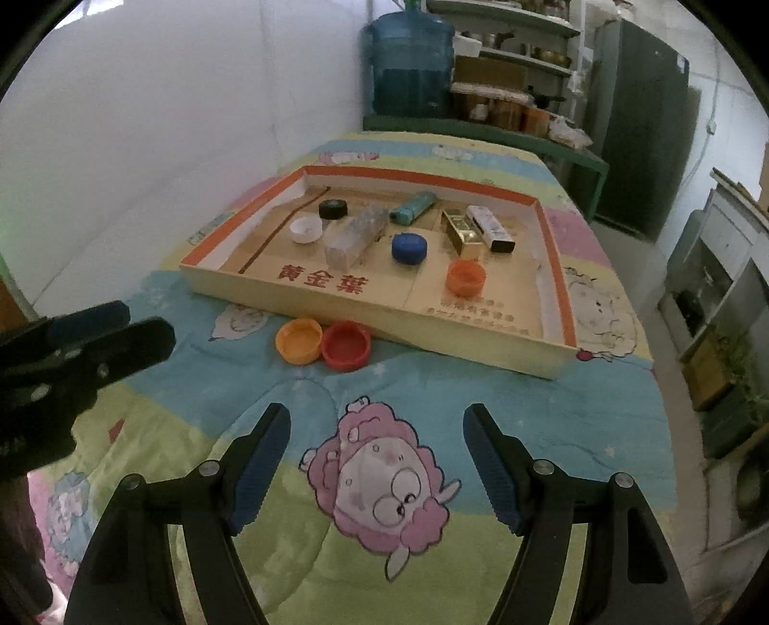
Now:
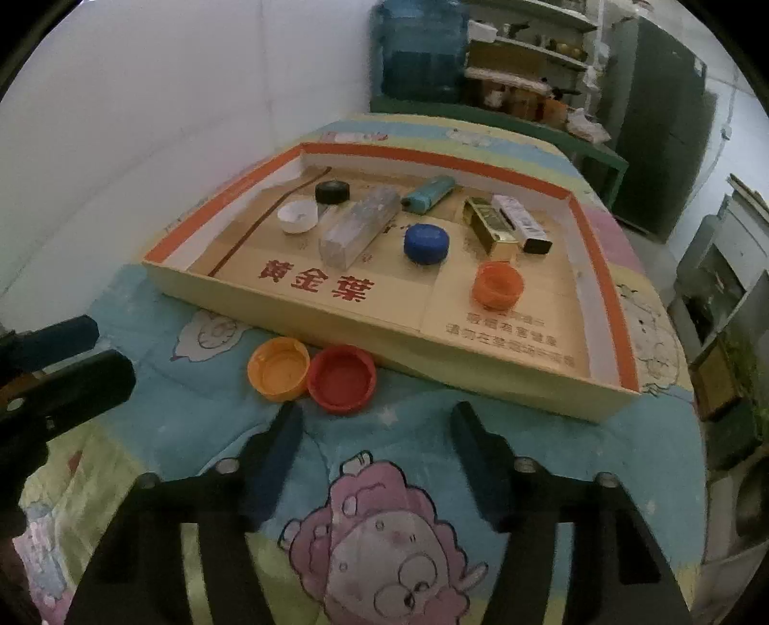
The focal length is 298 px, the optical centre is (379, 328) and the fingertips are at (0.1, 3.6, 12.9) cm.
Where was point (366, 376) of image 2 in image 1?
[363, 343]
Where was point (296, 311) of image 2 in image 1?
[309, 300]
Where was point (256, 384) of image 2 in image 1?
[282, 352]
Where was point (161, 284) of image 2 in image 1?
[193, 285]
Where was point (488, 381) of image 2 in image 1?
[457, 346]
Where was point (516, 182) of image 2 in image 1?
[489, 193]
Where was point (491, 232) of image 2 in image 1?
[461, 237]
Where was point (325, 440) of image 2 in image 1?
[334, 388]
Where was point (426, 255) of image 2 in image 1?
[408, 257]
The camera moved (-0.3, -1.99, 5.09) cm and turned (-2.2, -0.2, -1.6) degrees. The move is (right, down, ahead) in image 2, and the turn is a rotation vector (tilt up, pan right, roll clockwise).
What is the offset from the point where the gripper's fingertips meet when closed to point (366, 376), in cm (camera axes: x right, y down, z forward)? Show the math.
In image 1: (363, 343)
Lens distortion: small
With the camera's turn undone = (363, 343) rotated by (2.2, 0.2, 1.6) degrees = (364, 331)
Parallax in y = 331 - 376 = -45 px
Pixels from centre = 331 - 328 = 3 px
Depth = (focal length * move down - pixels from centre * move ahead) / parallax = (298 * (-1.99) - 3 * 5.09) / (-45) = (-593.02 - 15.27) / (-45) = -608.29 / (-45) = 13.5 cm
Right of the camera = (x - centre x) * depth / focal length = (366 - 379) * 13.5 / 298 = -0.6 cm
Down from the camera = (y - centre y) * depth / focal length = (376 - 328) * 13.5 / 298 = 2.2 cm
Offset = (right, down, depth) - fingertips = (-0.6, 2.2, 13.5) - (0.1, 3.6, 12.9) = (-0.7, -1.4, 0.6) cm
Would closing now pinch that exact spot? maybe
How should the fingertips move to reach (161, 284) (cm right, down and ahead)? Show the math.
In image 1: (193, 285)
Lens distortion: too large to triangulate
Depth by eye ≈ 16.4 cm
Right of the camera ≈ -15.1 cm
Down from the camera ≈ -3.1 cm
Offset = (right, down, depth) - fingertips = (-15.1, -3.1, 16.4) - (0.1, 3.6, 12.9) = (-15.2, -6.7, 3.5) cm
Would closing now pinch that exact spot? no
